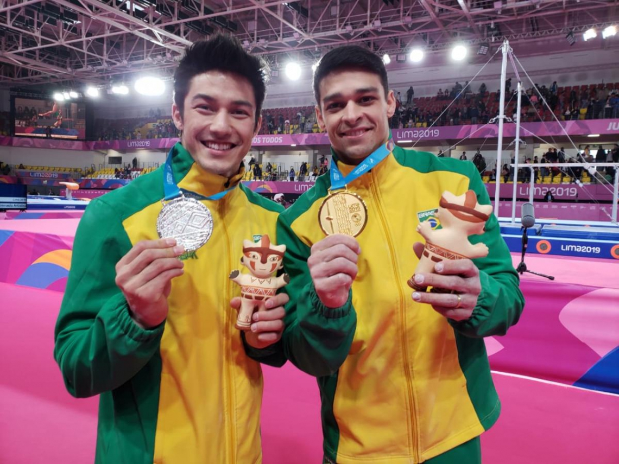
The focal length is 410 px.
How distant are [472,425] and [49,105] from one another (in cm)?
2788

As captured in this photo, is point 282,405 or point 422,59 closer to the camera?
point 282,405

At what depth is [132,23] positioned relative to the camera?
13.8 meters

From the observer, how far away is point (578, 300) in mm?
2689

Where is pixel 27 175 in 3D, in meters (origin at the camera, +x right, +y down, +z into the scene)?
(-15.43, -3.09, 22.41)

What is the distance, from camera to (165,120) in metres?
23.3

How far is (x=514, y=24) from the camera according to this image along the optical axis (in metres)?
15.0

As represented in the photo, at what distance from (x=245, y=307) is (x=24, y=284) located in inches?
194

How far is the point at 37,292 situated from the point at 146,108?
23369mm

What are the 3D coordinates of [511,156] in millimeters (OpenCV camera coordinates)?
(7648, -2882, 15531)

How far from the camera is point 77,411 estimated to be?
2.38 metres

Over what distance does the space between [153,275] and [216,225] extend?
321 millimetres

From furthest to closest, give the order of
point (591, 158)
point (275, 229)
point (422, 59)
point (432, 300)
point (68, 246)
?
point (422, 59) → point (591, 158) → point (68, 246) → point (275, 229) → point (432, 300)

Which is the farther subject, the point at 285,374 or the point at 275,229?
the point at 285,374

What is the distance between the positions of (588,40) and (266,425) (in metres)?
17.9

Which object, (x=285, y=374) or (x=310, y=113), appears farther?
(x=310, y=113)

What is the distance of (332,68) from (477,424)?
1130mm

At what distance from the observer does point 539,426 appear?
226cm

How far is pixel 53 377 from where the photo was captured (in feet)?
9.01

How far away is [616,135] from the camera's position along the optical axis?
47.1 feet

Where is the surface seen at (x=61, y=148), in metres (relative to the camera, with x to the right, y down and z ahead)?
(-14.47, -4.87, 23.86)

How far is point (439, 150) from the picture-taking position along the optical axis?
17.3 meters

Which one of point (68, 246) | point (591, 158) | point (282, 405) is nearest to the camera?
point (282, 405)
